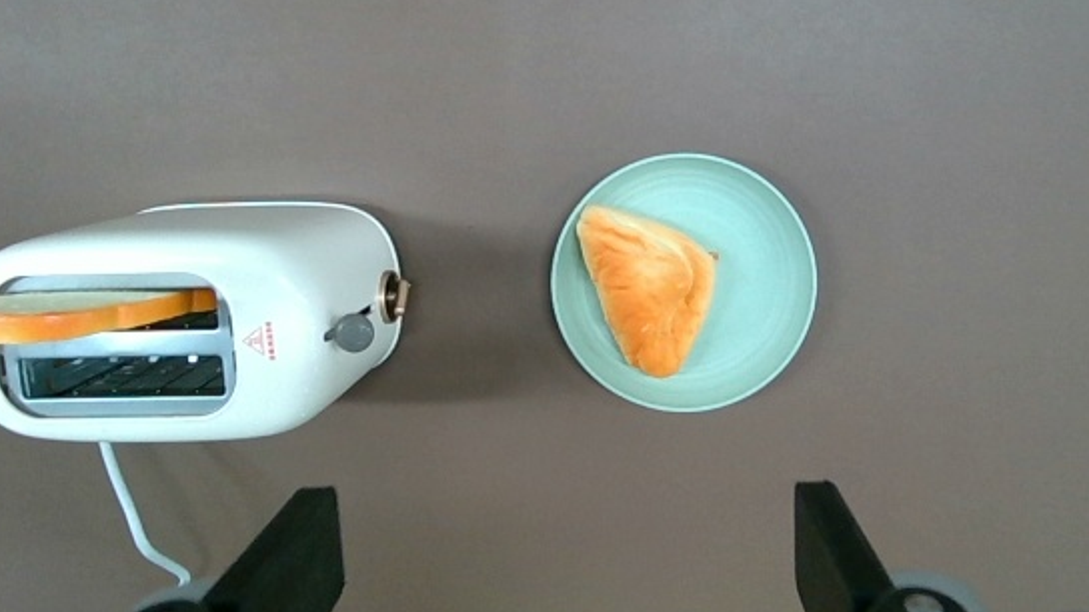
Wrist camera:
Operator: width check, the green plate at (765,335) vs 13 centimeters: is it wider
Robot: yes
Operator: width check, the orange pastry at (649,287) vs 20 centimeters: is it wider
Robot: no
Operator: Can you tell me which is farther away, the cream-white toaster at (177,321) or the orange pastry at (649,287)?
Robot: the orange pastry
